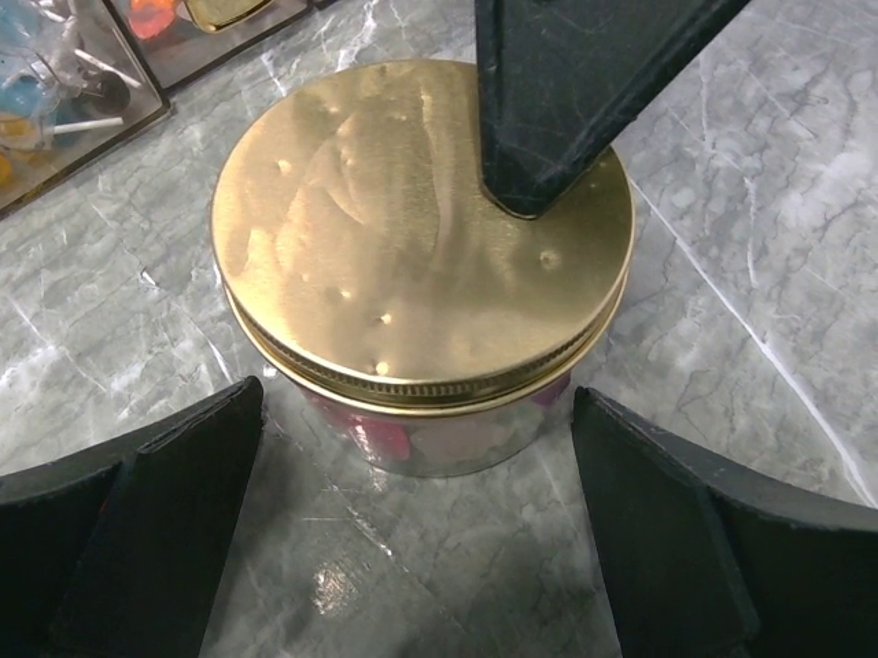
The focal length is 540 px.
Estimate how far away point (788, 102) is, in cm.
21.0
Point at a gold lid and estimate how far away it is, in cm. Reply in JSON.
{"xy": [401, 295], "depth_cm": 9.2}
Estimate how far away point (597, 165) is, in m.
0.10
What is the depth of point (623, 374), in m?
0.16
